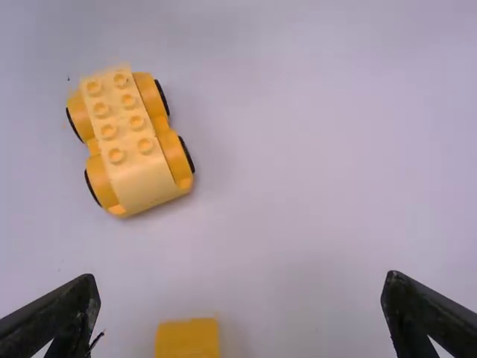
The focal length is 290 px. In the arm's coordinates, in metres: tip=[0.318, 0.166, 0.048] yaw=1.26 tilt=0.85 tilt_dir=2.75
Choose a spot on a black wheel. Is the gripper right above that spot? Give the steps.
Black wheel: pixel (158, 85)
Spot straight below the gripper: (230, 295)
Gap right in the picture ≈ -0.049 m
Gap up in the picture ≈ 0.128 m
Picture right, in the arm's axes = (cos(yaw), sin(yaw)) = (cos(1.26), sin(1.26)) = (0.306, 0.952)
Picture up, in the arm's axes = (-sin(yaw), cos(yaw)) = (-0.952, 0.306)
Move = gap right · picture right + gap up · picture up = -0.049 · (0.306, 0.952) + 0.128 · (-0.952, 0.306) = (-0.137, -0.007) m
New position = tip + move = (0.318, 0.166) + (-0.137, -0.007) = (0.181, 0.159) m
Length of the move = √((-0.137)² + (-0.007)²) = 0.137 m
Lined up (within 0.02 m)? 0.137 ≥ 0.02, so no
